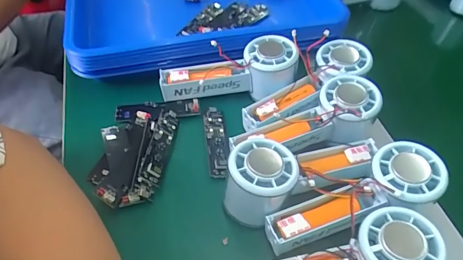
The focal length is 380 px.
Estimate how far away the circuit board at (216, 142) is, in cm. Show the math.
Opposite edges: (212, 106), (221, 178)
True size: about 7.4 cm
Apparent size = sqrt((221 - 212)^2 + (178 - 106)^2) = 73 px
Distance from the camera = focal length * true size / apparent size = 380 * 7.4 / 73 = 38.5 cm
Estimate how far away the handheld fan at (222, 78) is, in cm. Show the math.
Opposite edges: (164, 100), (298, 54)
True size: about 15.9 cm
Apparent size = sqrt((298 - 164)^2 + (100 - 54)^2) = 142 px
Distance from the camera = focal length * true size / apparent size = 380 * 15.9 / 142 = 42.5 cm
